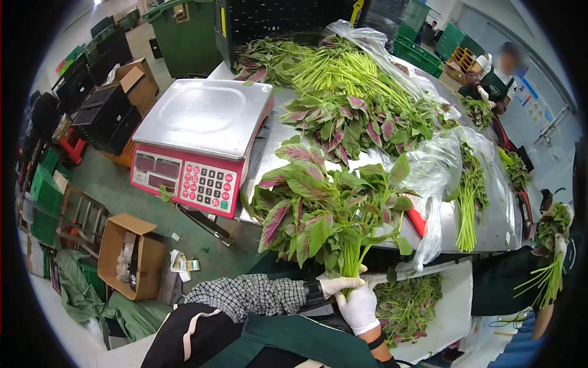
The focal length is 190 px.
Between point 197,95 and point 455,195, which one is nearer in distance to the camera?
point 197,95

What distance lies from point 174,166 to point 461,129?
1.001 metres

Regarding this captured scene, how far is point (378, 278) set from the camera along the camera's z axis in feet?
1.712

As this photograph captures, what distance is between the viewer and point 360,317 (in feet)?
0.979

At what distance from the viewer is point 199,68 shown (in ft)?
4.287

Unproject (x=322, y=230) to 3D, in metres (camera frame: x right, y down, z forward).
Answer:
(0.033, 0.068, 0.278)

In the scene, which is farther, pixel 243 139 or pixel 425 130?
pixel 425 130

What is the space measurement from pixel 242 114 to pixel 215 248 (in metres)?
1.015

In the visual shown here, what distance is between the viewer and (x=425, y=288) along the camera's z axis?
0.691 meters

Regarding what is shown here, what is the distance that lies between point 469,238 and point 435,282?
0.538m

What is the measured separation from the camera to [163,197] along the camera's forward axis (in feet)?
1.073

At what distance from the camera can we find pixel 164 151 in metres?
0.316

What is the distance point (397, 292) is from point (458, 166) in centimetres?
56.6

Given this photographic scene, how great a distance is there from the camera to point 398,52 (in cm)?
131.2

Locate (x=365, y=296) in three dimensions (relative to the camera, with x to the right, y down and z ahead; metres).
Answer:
(0.137, 0.235, 0.330)

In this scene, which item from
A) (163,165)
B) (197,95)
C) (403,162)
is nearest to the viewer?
(163,165)

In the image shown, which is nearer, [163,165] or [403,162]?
[163,165]

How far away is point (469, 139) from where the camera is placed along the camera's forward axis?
56.1 cm

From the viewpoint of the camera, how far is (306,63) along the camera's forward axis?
555 millimetres

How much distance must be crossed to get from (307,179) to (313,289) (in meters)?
0.224

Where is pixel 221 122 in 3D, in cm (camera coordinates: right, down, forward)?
(-16.3, -12.9, 34.7)

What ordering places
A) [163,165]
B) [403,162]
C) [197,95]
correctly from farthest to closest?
1. [403,162]
2. [197,95]
3. [163,165]

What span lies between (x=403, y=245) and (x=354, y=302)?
172 mm
